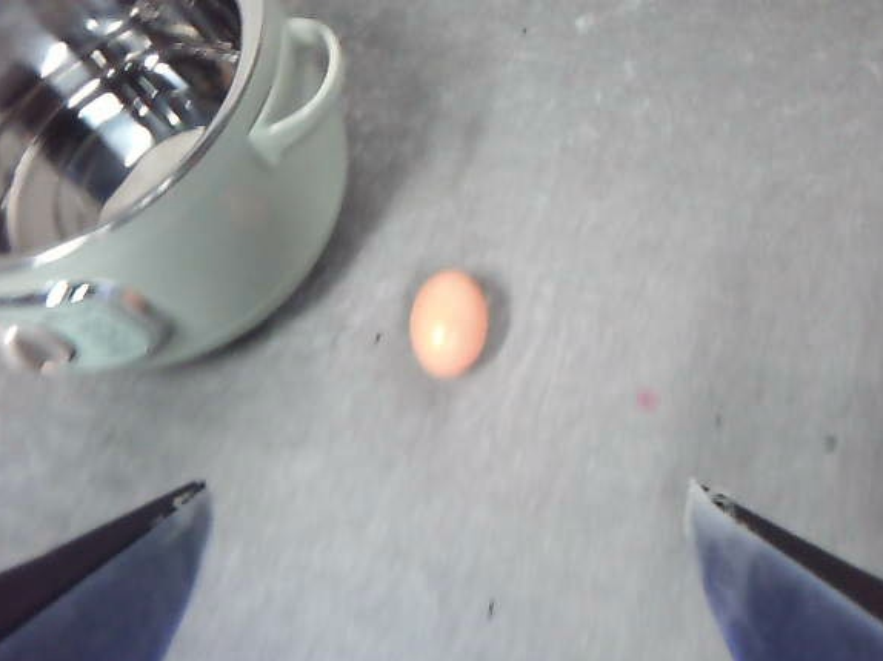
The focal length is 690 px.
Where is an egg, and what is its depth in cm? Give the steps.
Position in the image: (449, 323)
Edge pixels: (449, 269), (449, 378)
Size in pixels = 378 − 269 = 109 px
Actual size ≈ 6.0 cm
Depth = focal length × actual size / size in pixels = 690 × 6.0 / 109 = 38.0 cm
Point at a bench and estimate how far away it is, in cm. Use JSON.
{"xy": [653, 231], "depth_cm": 39.7}
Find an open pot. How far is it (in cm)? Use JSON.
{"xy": [208, 231], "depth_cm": 33.2}
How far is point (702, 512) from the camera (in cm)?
12.9
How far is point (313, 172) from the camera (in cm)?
37.5
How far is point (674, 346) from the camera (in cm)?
37.0
